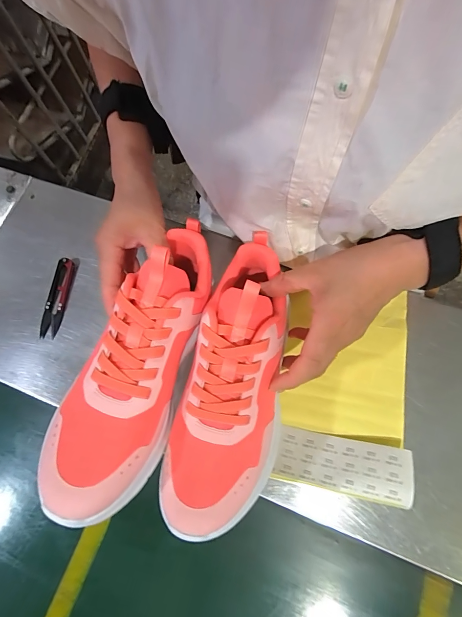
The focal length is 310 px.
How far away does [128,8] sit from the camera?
22.9 centimetres

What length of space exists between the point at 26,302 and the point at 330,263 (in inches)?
16.93

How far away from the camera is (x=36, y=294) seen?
1.540ft

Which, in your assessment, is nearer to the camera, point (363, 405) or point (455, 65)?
point (455, 65)

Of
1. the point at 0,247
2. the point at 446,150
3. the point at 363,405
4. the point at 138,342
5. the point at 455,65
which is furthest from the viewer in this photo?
the point at 0,247

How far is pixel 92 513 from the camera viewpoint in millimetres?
212

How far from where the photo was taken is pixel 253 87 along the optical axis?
0.600 feet

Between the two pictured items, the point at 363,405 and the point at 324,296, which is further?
the point at 363,405

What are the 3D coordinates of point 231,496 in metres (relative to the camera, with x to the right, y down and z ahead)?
(0.000, 0.148, 0.247)

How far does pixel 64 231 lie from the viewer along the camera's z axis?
0.49 metres

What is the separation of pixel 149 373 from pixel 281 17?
9.03 inches

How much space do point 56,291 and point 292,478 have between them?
35.5 cm

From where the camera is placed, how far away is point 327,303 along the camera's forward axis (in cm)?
24.8

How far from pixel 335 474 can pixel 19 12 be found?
1248 mm

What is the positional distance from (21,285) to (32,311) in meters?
0.04

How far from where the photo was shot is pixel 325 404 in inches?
13.41

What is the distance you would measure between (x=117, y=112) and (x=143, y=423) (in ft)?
0.94

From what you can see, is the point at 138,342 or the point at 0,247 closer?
the point at 138,342

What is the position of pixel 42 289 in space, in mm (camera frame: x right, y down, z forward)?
(-286, -29, 475)

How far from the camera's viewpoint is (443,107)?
15.4 cm

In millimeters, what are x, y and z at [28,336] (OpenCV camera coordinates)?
(-295, 41, 456)

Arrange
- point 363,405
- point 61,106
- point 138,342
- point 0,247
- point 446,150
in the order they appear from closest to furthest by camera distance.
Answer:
point 446,150, point 138,342, point 363,405, point 0,247, point 61,106

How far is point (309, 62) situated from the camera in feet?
0.53
